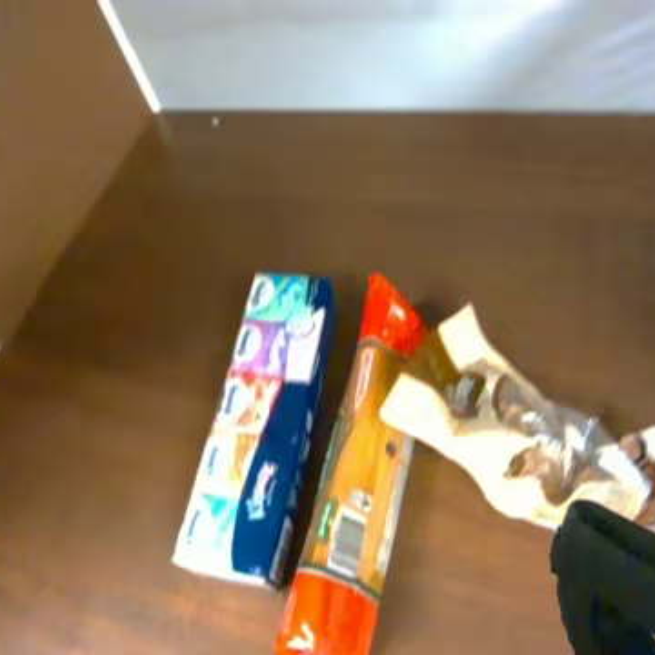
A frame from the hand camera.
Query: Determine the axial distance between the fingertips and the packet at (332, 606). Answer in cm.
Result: 19.2
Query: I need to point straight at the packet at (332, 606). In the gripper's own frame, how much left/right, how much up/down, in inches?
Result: right: 1.6, down: 10.1
